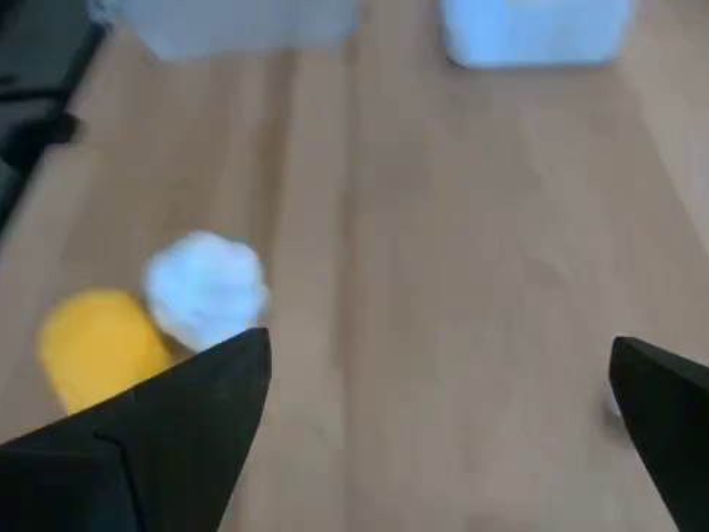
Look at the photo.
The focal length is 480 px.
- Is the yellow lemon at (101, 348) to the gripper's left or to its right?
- Left
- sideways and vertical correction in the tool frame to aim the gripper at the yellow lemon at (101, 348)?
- 142 mm to the left / 49 mm down
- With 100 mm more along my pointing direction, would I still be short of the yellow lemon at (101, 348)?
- No
